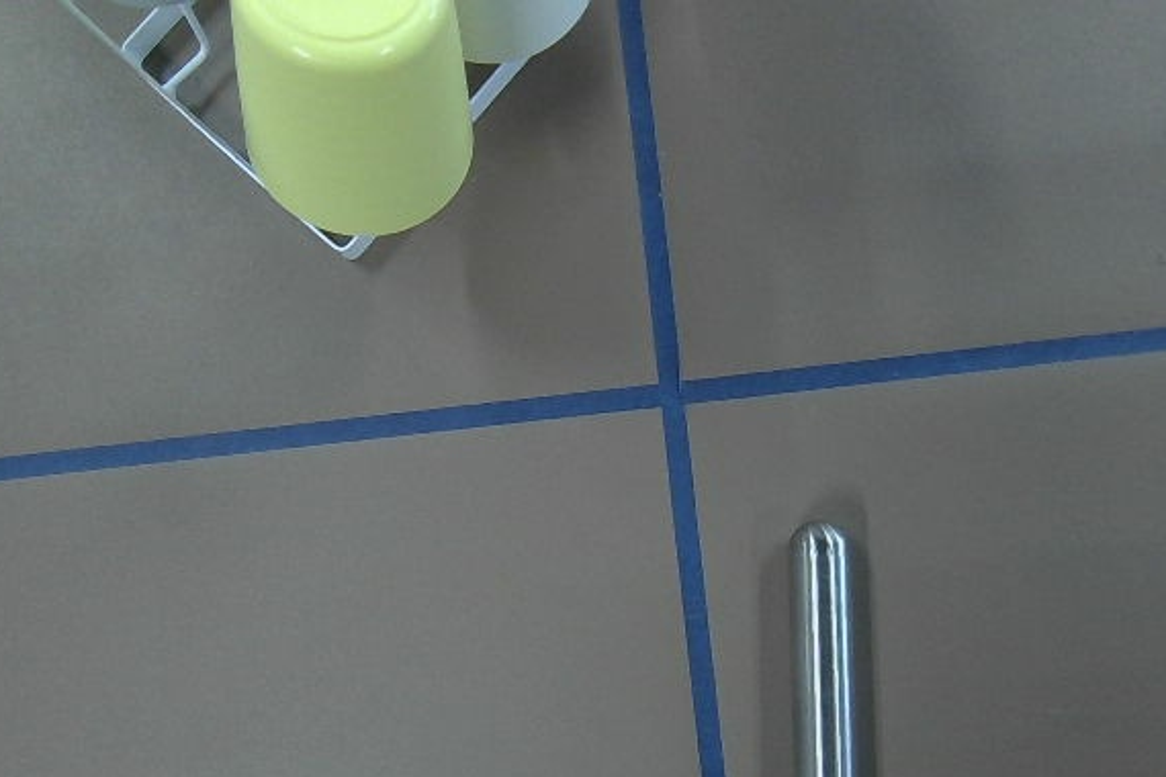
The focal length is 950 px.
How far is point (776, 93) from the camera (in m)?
0.399
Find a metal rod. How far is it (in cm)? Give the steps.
Location: (823, 587)
Edge pixels: (797, 751), (854, 750)
Span in pixels = √((854 - 797)² + (751 - 750)²) = 57 px
Real span ≈ 2.2 cm
Distance = focal length · real span / span in pixels = 950 · 2.2 / 57 = 36.7 cm
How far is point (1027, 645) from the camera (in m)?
0.389
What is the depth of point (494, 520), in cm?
40.1
